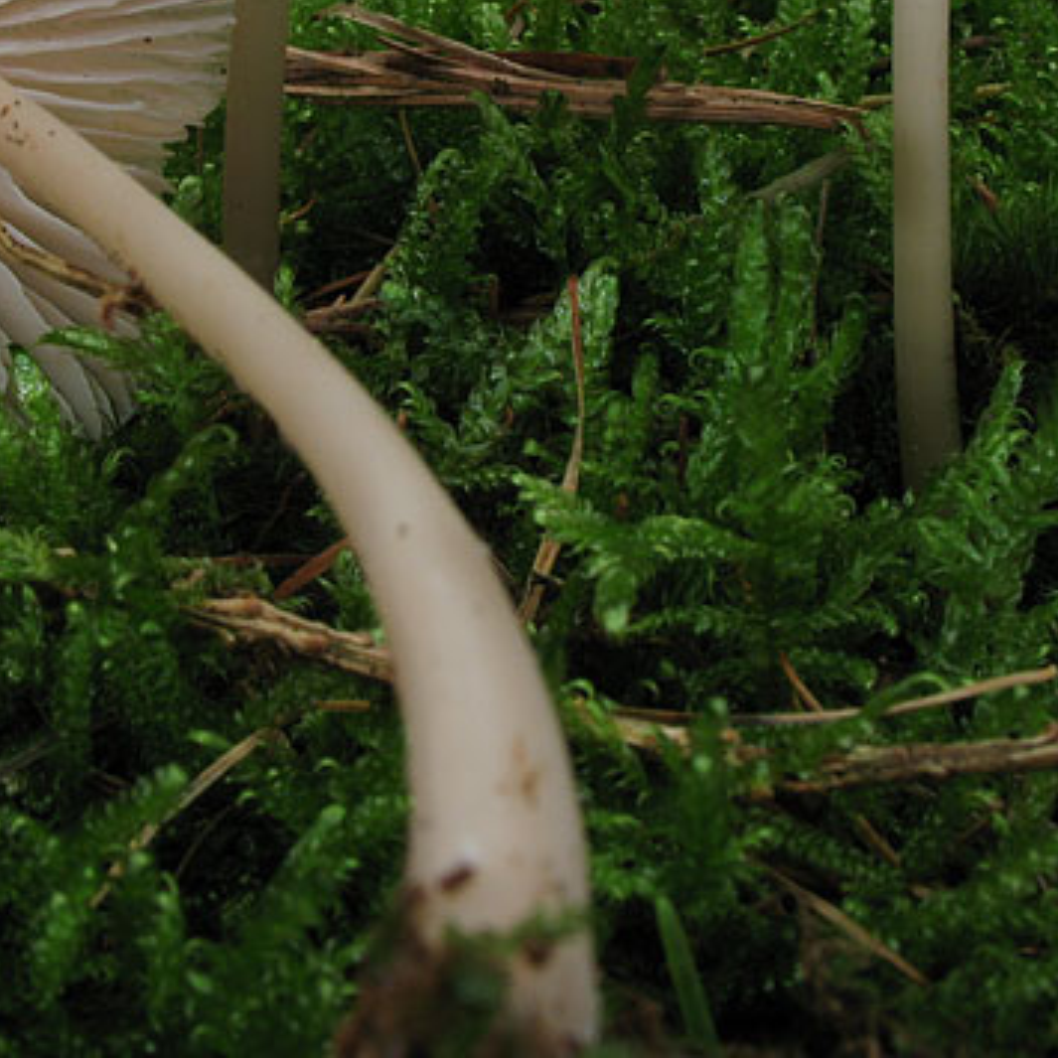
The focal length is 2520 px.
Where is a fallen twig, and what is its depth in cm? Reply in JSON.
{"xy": [534, 78], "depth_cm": 14.5}
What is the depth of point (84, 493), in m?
0.120
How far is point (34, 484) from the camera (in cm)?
11.9
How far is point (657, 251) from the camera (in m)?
0.131
